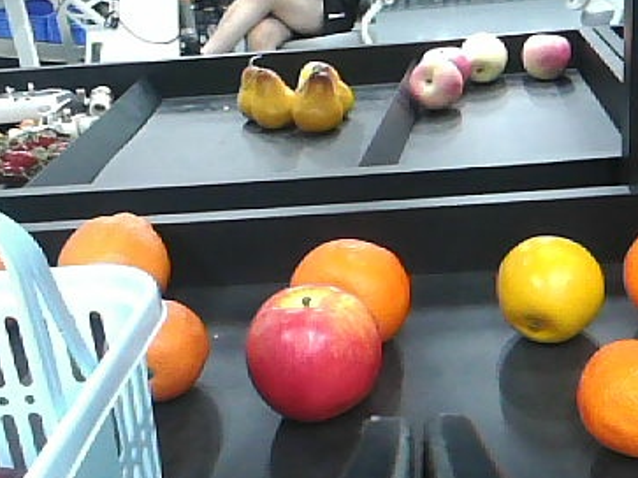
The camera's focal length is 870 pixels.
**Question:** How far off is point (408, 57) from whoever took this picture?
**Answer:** 153.0 cm

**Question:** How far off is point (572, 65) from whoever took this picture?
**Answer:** 147.9 cm

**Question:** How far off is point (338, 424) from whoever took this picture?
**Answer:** 61.5 cm

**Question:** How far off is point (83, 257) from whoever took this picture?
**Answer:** 77.9 cm

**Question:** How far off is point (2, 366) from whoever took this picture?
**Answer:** 53.5 cm

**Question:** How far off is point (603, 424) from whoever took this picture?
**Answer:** 51.5 cm

